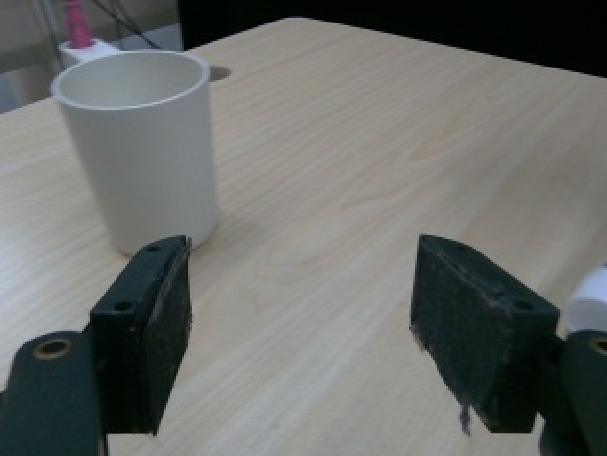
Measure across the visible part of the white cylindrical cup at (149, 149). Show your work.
Actual size: about 6.5 cm
Edge pixels: (79, 159), (212, 142)
Apparent size = sqrt((212 - 79)^2 + (159 - 142)^2) = 134 px
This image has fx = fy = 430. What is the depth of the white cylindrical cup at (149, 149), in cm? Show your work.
Distance from the camera = focal length * actual size / apparent size = 430 * 6.5 / 134 = 20.9 cm
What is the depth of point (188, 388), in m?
0.188
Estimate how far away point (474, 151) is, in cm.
33.3
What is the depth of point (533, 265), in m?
0.239
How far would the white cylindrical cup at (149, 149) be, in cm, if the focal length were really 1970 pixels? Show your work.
Distance from the camera = focal length * actual size / apparent size = 1970 * 6.5 / 134 = 95.6 cm
